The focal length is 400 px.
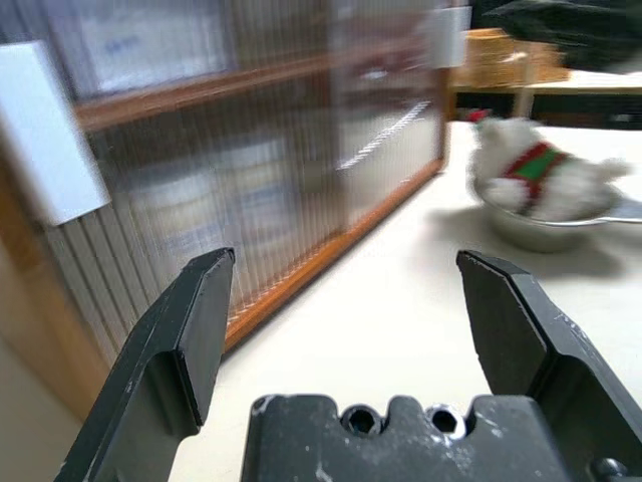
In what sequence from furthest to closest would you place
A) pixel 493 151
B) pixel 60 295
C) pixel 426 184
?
pixel 426 184 > pixel 493 151 > pixel 60 295

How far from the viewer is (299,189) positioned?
290 millimetres

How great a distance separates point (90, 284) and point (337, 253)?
200 millimetres

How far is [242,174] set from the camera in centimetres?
24.3

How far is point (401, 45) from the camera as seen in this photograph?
36.4 cm

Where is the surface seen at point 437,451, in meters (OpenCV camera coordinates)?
(0.017, 0.030, 0.056)

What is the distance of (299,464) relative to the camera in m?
0.054

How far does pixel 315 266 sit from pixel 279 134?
0.107 m

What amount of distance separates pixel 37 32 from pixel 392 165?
0.310 m

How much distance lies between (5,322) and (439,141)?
45.2 centimetres

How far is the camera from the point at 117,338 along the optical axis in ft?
0.643

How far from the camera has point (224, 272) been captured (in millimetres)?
99

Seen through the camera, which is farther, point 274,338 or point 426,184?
point 426,184

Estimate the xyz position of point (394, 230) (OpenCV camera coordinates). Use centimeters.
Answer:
(7.1, -1.2, 38.2)

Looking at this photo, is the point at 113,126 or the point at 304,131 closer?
the point at 113,126

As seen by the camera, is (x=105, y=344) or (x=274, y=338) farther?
(x=274, y=338)

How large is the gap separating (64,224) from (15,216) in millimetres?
19

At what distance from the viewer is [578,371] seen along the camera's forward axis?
0.067 metres

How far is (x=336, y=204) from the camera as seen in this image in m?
0.333

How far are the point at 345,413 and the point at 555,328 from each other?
4.2 centimetres

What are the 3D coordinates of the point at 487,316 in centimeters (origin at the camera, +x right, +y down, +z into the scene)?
(3.9, 1.8, 9.3)

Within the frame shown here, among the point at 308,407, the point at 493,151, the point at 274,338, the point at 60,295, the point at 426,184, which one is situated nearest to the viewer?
the point at 308,407

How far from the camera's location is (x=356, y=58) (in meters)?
0.312
